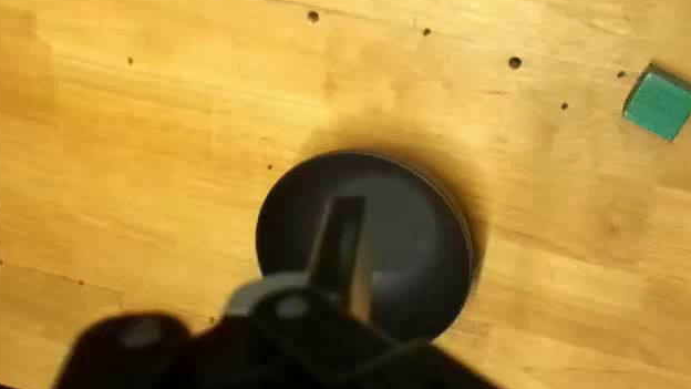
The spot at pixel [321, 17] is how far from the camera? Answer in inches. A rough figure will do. Around 25 inches.
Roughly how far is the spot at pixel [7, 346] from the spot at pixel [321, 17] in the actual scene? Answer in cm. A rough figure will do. Around 49 centimeters.
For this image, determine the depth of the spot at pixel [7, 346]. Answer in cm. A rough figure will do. Around 86 centimeters.
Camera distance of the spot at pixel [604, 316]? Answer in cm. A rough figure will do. Around 62 centimeters.
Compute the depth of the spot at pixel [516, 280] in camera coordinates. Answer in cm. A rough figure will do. Around 64 centimeters.
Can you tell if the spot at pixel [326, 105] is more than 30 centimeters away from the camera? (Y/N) Y.
